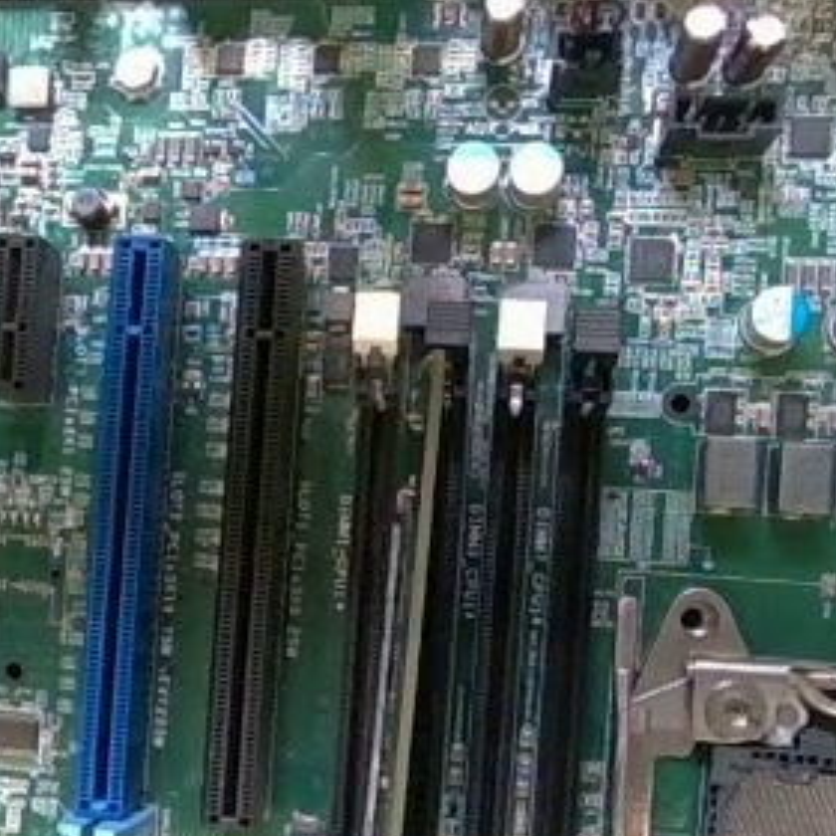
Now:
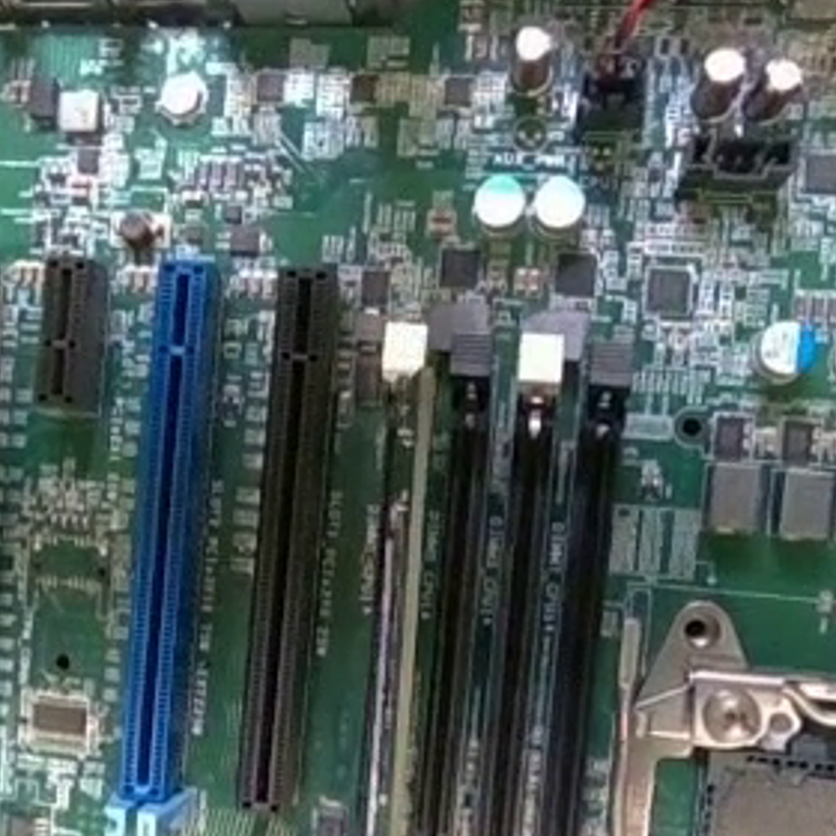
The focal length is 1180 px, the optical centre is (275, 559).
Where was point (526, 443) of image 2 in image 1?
[508, 421]
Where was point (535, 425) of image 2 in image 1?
[517, 402]
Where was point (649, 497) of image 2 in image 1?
[638, 478]
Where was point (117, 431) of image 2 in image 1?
[71, 422]
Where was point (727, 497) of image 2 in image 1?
[721, 474]
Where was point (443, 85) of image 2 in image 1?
[411, 53]
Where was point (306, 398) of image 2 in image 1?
[272, 378]
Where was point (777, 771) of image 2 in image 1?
[786, 768]
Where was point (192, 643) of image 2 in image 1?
[153, 647]
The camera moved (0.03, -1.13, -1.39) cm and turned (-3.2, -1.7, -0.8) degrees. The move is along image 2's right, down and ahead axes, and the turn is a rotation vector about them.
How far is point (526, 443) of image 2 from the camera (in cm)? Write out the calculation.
Match in image 1: (508, 421)
Lens distortion: small
Corrected for the turn = (508, 421) rotated by (3.2, 1.7, 0.8) degrees = (549, 356)
Disparity in y = 356 − 443 = -87 px
Pixels from centre = 356 − 559 = -203 px
Depth = (focal length × move down − pixels from centre × move ahead) / disparity = (1180 × (-1.13) − (-203) × (-1.39)) / (-87) = (-1333.4 − 282.17) / (-87) = -1615.57 / (-87) = 18.6 cm
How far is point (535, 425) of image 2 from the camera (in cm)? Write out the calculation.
Match in image 1: (517, 402)
Lens distortion: small
Corrected for the turn = (517, 402) rotated by (3.2, 1.7, 0.8) degrees = (559, 337)
Disparity in y = 337 − 425 = -88 px
Pixels from centre = 337 − 559 = -222 px
Depth = (focal length × move down − pixels from centre × move ahead) / disparity = (1180 × (-1.13) − (-222) × (-1.39)) / (-88) = (-1333.4 − 308.58) / (-88) = -1641.98 / (-88) = 18.7 cm
